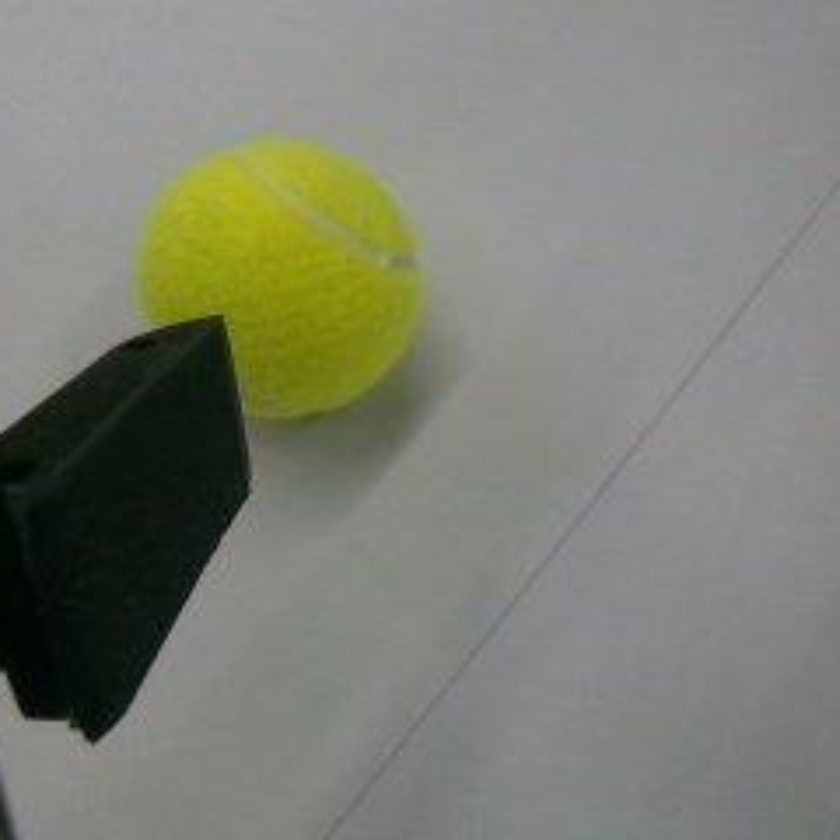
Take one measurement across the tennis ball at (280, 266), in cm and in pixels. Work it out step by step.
Actual size ~ 6.1 cm
Edges: (183, 176), (388, 367)
Apparent size = sqrt((388 - 183)**2 + (367 - 176)**2) = 280 px
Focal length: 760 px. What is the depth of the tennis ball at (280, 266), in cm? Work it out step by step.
Distance from the camera = focal length * actual size / apparent size = 760 * 6.1 / 280 = 16.6 cm
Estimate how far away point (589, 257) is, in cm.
23.6
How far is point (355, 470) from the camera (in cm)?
20.4
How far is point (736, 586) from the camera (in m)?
0.199
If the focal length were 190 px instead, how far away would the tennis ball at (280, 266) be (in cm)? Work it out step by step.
Distance from the camera = focal length * actual size / apparent size = 190 * 6.1 / 280 = 4.1 cm
